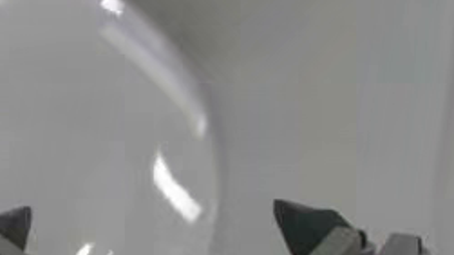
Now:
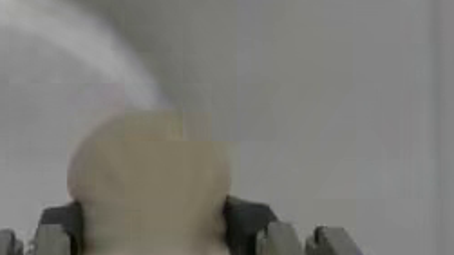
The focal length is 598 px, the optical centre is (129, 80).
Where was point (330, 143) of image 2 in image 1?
[348, 168]
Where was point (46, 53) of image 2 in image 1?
[109, 48]
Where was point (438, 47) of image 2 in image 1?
out of view
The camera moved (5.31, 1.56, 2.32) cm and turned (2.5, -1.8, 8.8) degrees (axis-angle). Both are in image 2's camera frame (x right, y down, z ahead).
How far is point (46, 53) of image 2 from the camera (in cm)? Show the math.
Match in image 1: (109, 48)
Lens distortion: small
Corrected for the turn = (109, 48) rotated by (-2.5, 1.8, -8.8) degrees = (125, 76)
Shift in x = 125 - 46 = 79 px
Pixels from centre = 125 - 129 = -4 px
Depth = (focal length · move right - pixels from centre · move ahead) / shift = (598 · 5.31 - (-4) · 2.32) / 79 = (3175.38 - (-9.28)) / 79 = 3184.66 / 79 = 40.3 cm
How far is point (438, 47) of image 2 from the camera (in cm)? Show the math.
Match in image 1: out of view, so can't triangulate
Estimated depth ≈ 48.6 cm
